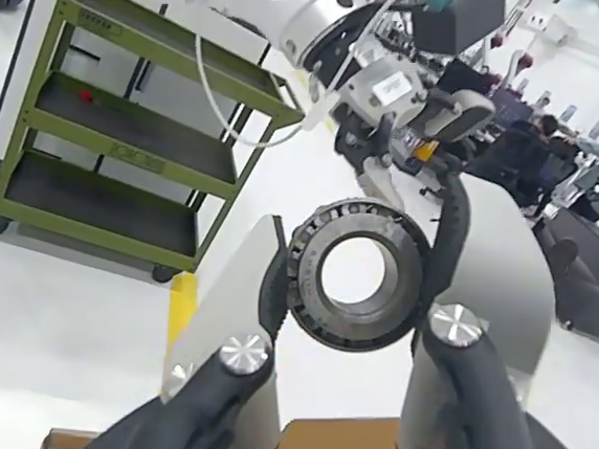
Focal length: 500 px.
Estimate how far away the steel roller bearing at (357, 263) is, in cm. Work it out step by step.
Actual size ≈ 3.7 cm
Opposite edges: (348, 351), (364, 199)
Size in pixels = √((364 − 348)² + (351 − 199)²) = 153 px
Distance from the camera = focal length × actual size / size in pixels = 500 × 3.7 / 153 = 12.1 cm
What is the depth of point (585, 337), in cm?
313.0
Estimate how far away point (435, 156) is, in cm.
392.7
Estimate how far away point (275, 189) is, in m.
2.548
